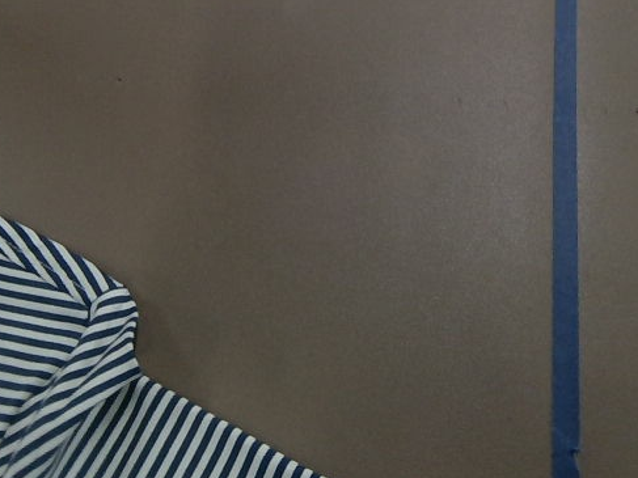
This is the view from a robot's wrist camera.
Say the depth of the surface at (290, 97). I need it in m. Around 0.290 meters.
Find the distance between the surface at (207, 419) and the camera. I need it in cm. 24.0 centimeters from the camera.
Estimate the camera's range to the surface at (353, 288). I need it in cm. The depth is 25.5 centimeters.
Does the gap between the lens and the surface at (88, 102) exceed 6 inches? yes
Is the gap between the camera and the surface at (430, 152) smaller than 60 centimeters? yes
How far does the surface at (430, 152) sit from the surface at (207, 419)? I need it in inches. Roughly 5.8 inches.
